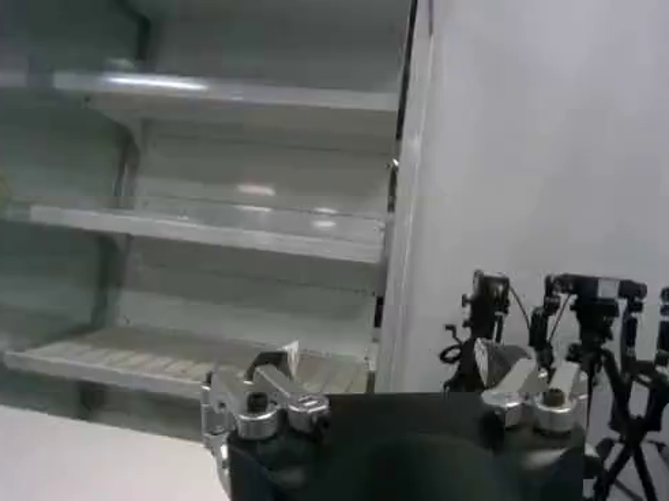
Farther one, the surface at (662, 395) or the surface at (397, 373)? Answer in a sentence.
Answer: It would be the surface at (397, 373).
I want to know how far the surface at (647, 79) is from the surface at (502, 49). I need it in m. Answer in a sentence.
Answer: My estimate is 0.48 meters.
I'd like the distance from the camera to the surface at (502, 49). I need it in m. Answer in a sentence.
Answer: It's about 1.46 meters away.
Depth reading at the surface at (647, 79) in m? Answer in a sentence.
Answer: I'd say 1.37 meters.
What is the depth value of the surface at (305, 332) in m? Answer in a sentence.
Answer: The camera is 1.41 meters from the surface at (305, 332).
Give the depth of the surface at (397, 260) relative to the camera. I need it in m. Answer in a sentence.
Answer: The camera is 1.34 meters from the surface at (397, 260).
